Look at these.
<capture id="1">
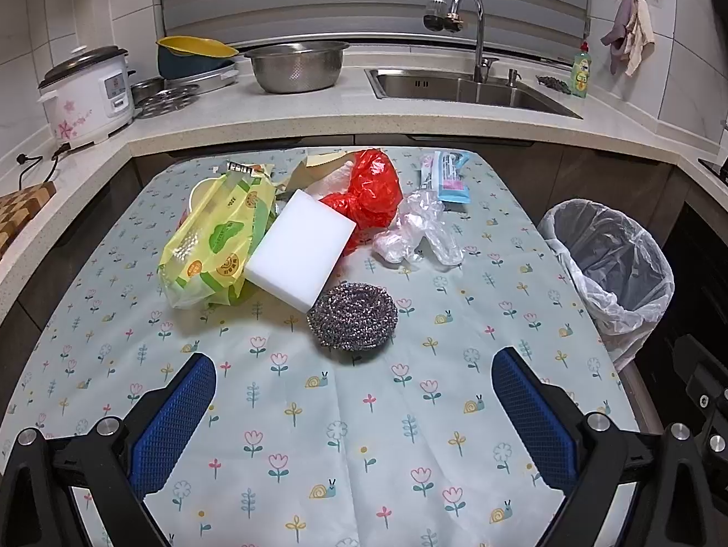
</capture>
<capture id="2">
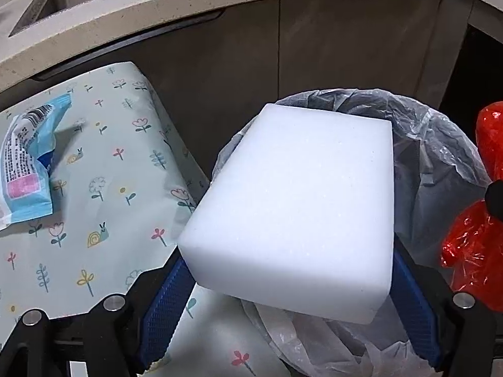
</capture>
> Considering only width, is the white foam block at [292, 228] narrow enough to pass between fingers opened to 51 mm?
No.
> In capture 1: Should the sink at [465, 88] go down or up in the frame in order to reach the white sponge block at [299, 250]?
Down.
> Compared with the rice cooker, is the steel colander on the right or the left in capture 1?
Right.
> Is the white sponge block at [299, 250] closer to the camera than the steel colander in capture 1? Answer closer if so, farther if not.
Closer.
